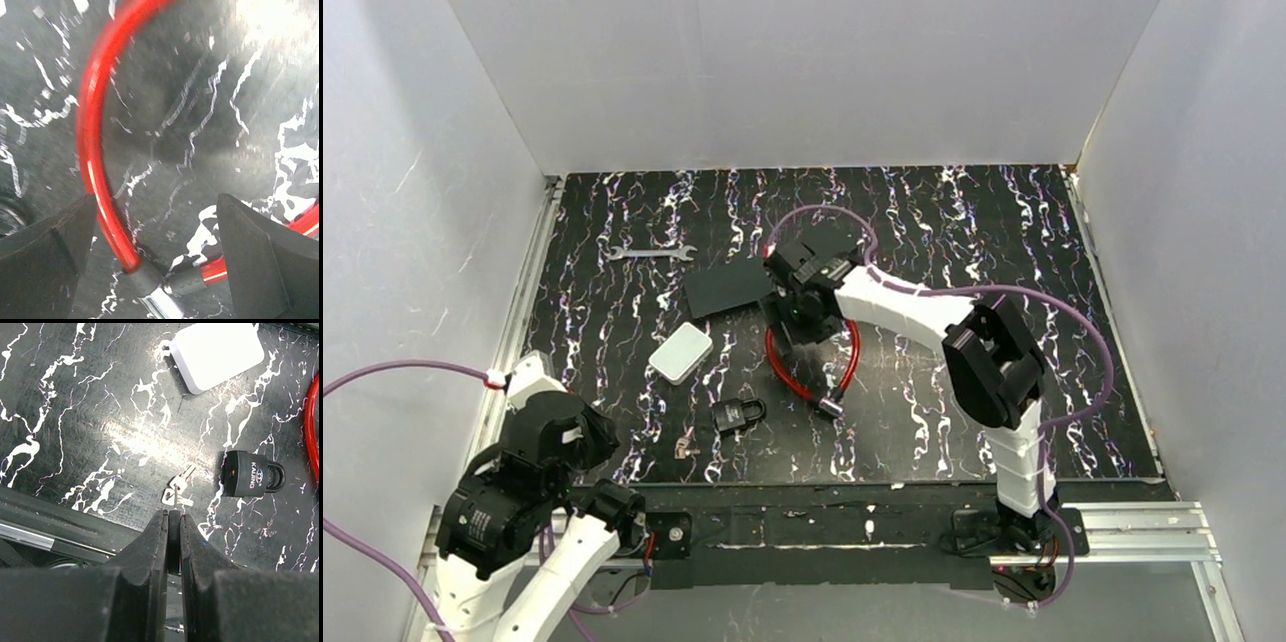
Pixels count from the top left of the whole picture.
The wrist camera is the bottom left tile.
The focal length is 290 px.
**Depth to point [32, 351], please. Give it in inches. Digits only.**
11.5

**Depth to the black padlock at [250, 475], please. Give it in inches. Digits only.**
13.4

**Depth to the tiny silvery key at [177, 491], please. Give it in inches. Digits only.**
13.4

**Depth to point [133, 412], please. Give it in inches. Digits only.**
12.8

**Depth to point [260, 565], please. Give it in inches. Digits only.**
15.1

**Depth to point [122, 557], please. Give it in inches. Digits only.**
3.4

